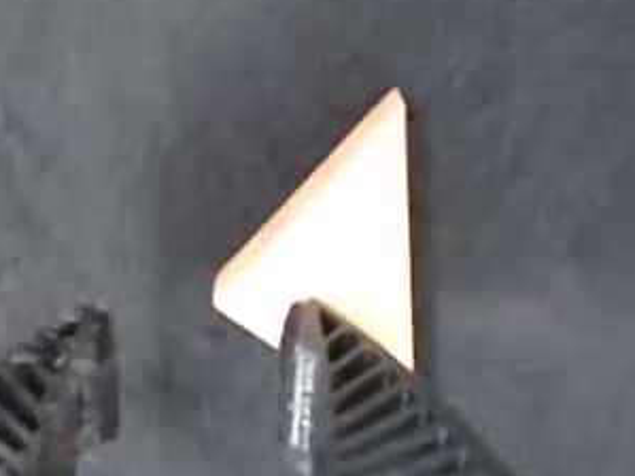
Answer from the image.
How much distance separates the camera from point (115,419)? No need to be exact.
=> I'd say 127 mm.
How much distance separates the camera from the pale triangle at (347,234)? No need to be exact.
=> I'd say 123 mm.
How much distance separates the camera from point (24,5)? No need to be exact.
=> I'd say 109 mm.
How much distance separates the camera from point (3,398)? No need to be exact.
=> I'd say 105 mm.
How much distance separates the camera from point (18,372)? No need to be exact.
=> I'd say 108 mm.
How much distance separates the camera from point (238,5)? No need to be exact.
=> I'd say 112 mm.
